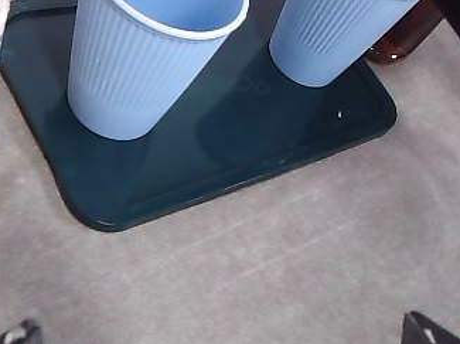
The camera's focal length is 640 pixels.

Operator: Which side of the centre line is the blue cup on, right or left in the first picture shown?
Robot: right
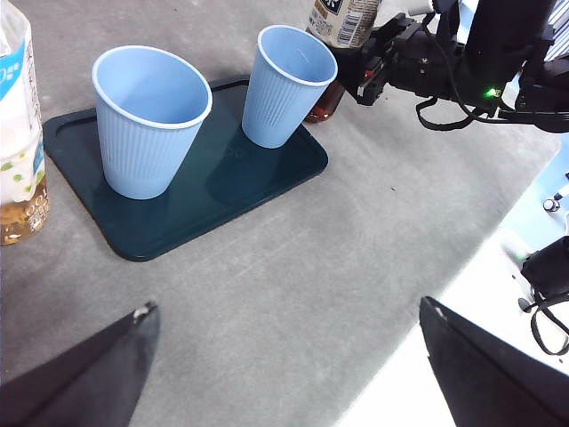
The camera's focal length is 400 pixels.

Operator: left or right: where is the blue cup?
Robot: left
